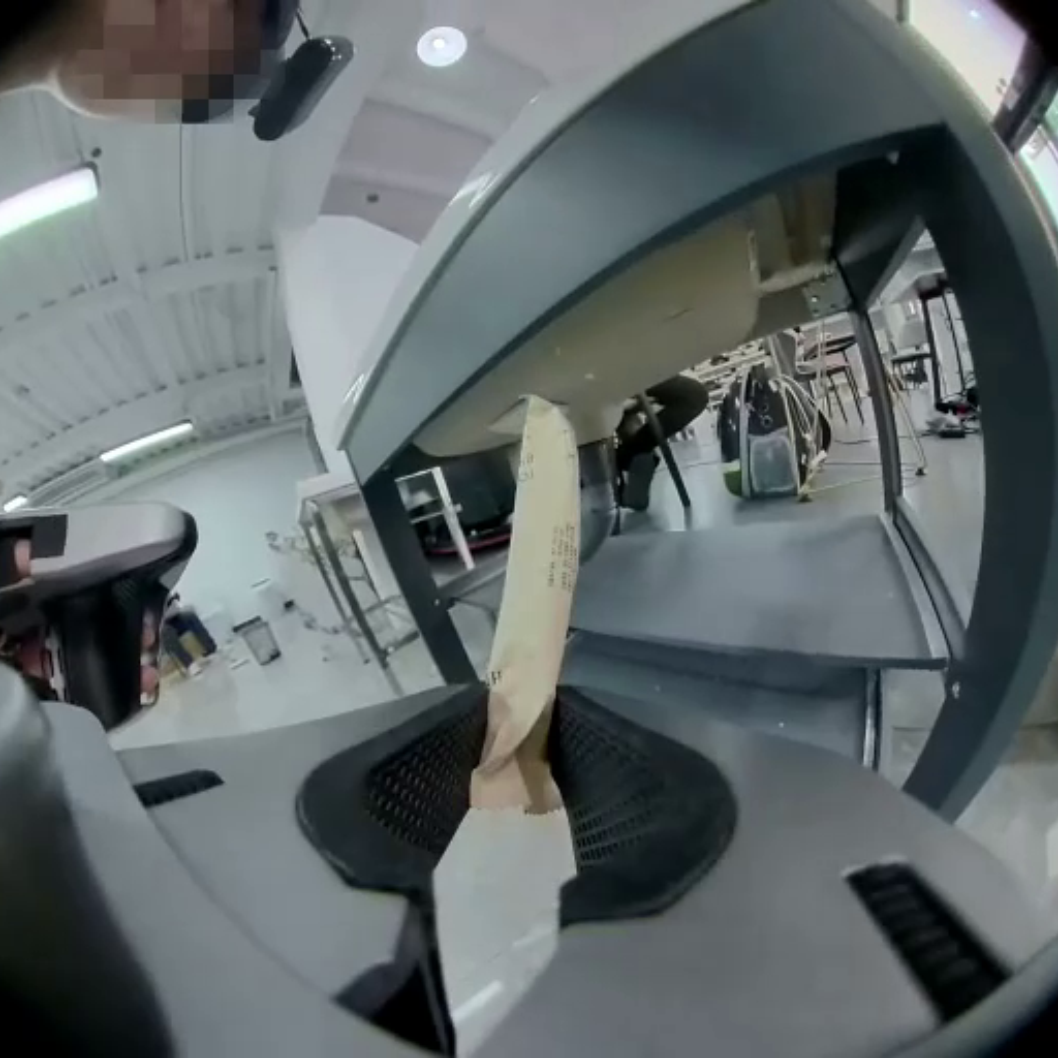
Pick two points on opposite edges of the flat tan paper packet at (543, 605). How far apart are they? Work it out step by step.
Real size ≈ 2.4 cm
Edges: (501, 602), (571, 608)
Size in pixels = √((571 - 501)² + (608 - 602)²) = 70 px
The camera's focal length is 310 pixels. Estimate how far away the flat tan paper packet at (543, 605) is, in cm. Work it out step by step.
Depth = focal length × real size / size in pixels = 310 × 2.4 / 70 = 10.6 cm
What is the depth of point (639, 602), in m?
0.326
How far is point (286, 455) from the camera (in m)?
3.855
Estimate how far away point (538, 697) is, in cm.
9.8
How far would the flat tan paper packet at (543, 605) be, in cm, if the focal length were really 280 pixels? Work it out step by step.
Depth = focal length × real size / size in pixels = 280 × 2.4 / 70 = 9.6 cm
